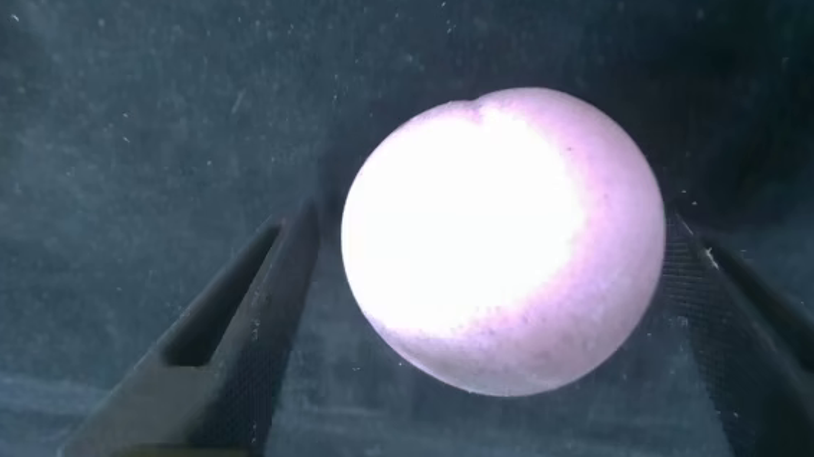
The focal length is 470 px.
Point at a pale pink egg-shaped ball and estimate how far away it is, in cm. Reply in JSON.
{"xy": [502, 224], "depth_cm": 7.9}
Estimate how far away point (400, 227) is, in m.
0.09
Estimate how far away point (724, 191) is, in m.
0.12
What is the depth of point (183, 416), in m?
0.07
